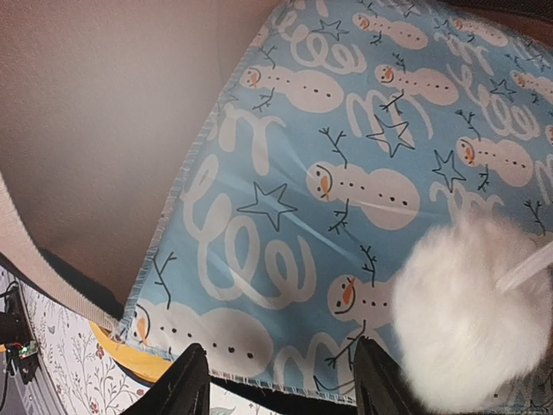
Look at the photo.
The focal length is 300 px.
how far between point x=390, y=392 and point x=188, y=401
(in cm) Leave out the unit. 5.8
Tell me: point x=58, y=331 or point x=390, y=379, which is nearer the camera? point x=390, y=379
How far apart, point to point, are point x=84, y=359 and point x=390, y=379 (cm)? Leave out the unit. 37.9
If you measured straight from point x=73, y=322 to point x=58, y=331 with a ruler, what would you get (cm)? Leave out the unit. 4.7
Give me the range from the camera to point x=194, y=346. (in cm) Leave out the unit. 8.9
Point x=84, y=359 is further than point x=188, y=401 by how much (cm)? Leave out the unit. 20.9
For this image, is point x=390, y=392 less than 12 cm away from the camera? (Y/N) Y.
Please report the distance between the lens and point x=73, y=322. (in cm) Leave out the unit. 31.2
